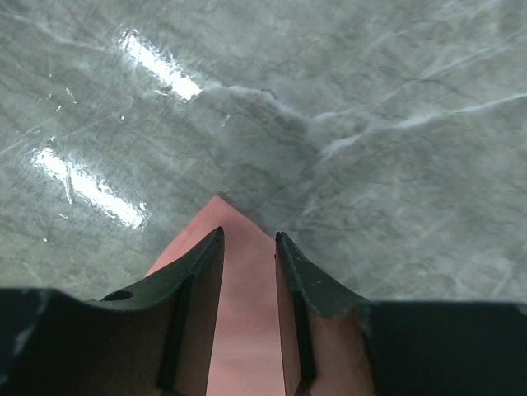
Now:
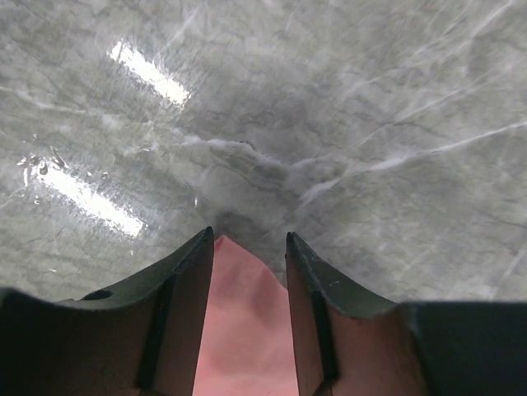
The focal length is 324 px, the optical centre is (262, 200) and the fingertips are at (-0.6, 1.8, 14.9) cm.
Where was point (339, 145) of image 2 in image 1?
[362, 100]
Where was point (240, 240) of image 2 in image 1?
[256, 194]
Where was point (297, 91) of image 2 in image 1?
[322, 40]
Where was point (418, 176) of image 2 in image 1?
[441, 138]
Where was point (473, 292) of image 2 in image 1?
[490, 264]
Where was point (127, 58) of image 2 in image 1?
out of view
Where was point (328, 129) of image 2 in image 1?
[351, 82]
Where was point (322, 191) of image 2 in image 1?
[342, 148]
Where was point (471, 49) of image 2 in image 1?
[502, 6]
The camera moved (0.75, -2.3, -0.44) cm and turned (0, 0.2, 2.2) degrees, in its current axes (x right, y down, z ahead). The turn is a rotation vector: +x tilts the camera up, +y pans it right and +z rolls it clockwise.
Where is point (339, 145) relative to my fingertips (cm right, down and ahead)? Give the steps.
Match in image 1: (362, 100)
Lens distortion: small
With the camera's turn undone = (362, 100) rotated by (0, -0.2, -2.2) degrees = (357, 96)
Shift in y = 96 - 145 = -49 px
Pixels from centre = 96 - 200 = -104 px
Depth = (focal length * move down - pixels from centre * move ahead) / shift = (324 * (-2.3) - (-104) * (-0.44)) / (-49) = (-745.2 - 45.76) / (-49) = -790.96 / (-49) = 16.1 cm
Right of the camera = (x - centre x) * depth / focal length = (339 - 262) * 16.1 / 324 = 3.8 cm
Down from the camera = (y - centre y) * depth / focal length = (145 - 200) * 16.1 / 324 = -2.7 cm
Offset = (right, down, depth) - fingertips = (3.8, -2.7, 16.1) - (-0.6, 1.8, 14.9) = (4.4, -4.5, 1.2) cm
Between the fingers? no
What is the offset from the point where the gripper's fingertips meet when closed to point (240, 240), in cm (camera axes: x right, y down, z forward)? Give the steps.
Match in image 1: (256, 194)
Lens distortion: small
With the camera's turn undone = (256, 194) rotated by (0, -0.2, -2.2) degrees = (255, 194)
Shift in y = 194 - 240 = -46 px
Pixels from centre = 194 - 200 = -6 px
Depth = (focal length * move down - pixels from centre * move ahead) / shift = (324 * (-2.3) - (-6) * (-0.44)) / (-46) = (-745.2 - 2.64) / (-46) = -747.84 / (-46) = 16.3 cm
Right of the camera = (x - centre x) * depth / focal length = (240 - 262) * 16.3 / 324 = -1.1 cm
Down from the camera = (y - centre y) * depth / focal length = (240 - 200) * 16.3 / 324 = 2.0 cm
Offset = (right, down, depth) - fingertips = (-1.1, 2.0, 16.3) - (-0.6, 1.8, 14.9) = (-0.5, 0.2, 1.4) cm
Between the fingers? maybe
